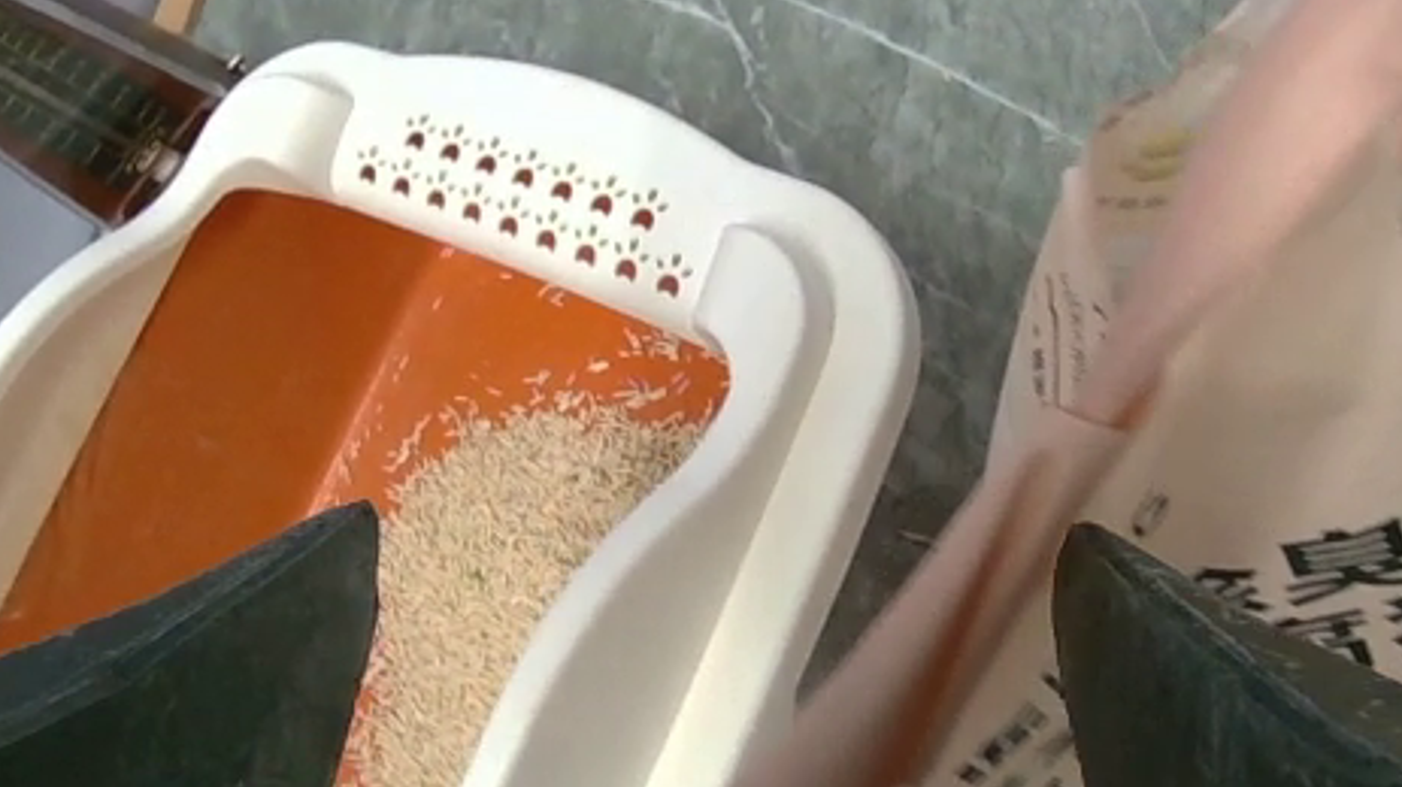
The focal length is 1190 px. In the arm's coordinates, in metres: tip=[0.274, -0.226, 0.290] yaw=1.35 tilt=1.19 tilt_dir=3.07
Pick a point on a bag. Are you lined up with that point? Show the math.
Bag: pixel (1312, 461)
Going straight down, the gripper lands at: (1041, 681)
Gap right in the picture ≈ 0.074 m
Gap up in the picture ≈ 0.018 m
Picture right, in the arm's axes = (cos(yaw), sin(yaw)) = (cos(1.35), sin(1.35)) = (0.219, 0.976)
Picture up, in the arm's axes = (-sin(yaw), cos(yaw)) = (-0.976, 0.219)
Move = gap right × picture right + gap up × picture up = 0.074 × (0.219, 0.976) + 0.018 × (-0.976, 0.219) = (-0.001, 0.076) m
Target = tip + move = (0.274, -0.226) + (-0.001, 0.076) = (0.273, -0.150) m
Distance to move = √((-0.001)² + 0.076²) = 0.076 m
Lined up (within 0.02 m)? 0.076 ≥ 0.02, so no
